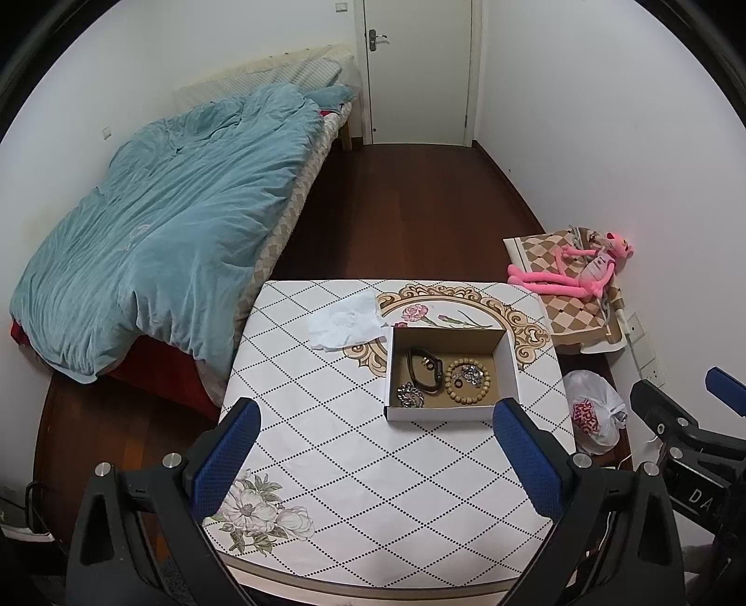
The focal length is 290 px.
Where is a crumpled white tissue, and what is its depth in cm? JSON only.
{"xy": [347, 321], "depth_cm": 49.2}
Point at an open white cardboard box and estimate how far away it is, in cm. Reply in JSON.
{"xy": [511, 361], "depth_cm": 36.6}
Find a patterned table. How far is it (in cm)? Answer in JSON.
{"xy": [336, 447], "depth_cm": 37.3}
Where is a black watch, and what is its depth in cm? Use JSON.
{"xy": [425, 369], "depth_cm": 43.8}
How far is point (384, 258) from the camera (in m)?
1.237
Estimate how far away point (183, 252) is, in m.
0.418
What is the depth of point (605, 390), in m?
0.652
